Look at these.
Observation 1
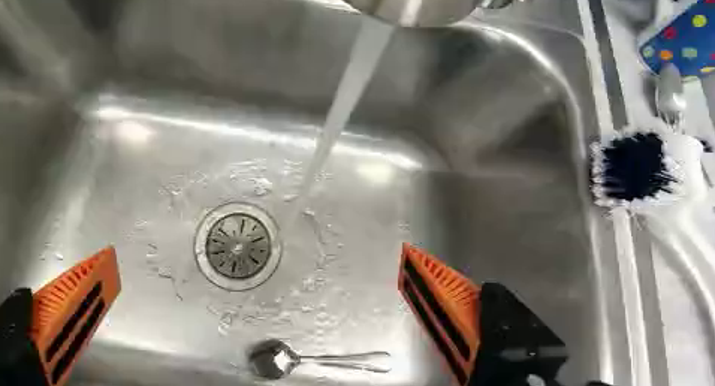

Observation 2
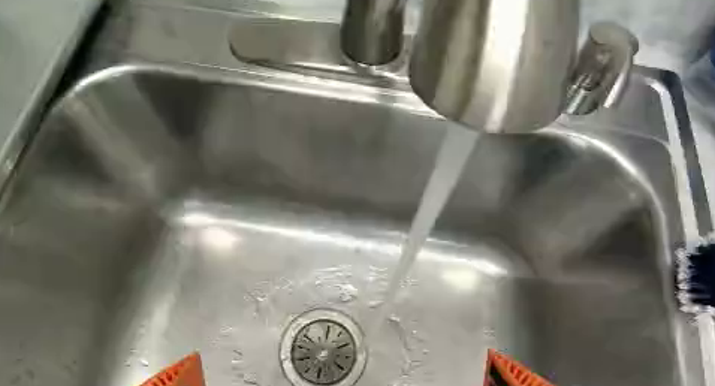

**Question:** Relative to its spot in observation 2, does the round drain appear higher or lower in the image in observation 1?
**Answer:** higher

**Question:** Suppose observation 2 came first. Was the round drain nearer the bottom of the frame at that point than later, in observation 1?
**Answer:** yes

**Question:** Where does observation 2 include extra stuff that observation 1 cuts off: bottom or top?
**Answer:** top

